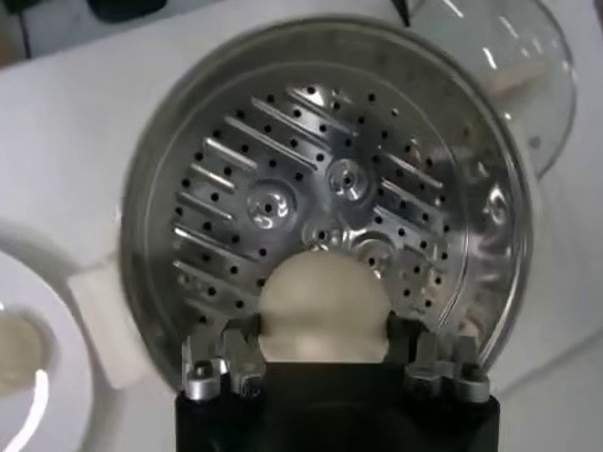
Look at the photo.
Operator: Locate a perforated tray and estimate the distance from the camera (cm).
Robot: (312, 209), 34.3 cm
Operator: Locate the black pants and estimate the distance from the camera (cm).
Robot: can't see any black pants
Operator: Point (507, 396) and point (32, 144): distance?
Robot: 66.4 cm
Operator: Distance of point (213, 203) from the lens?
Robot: 32.3 cm
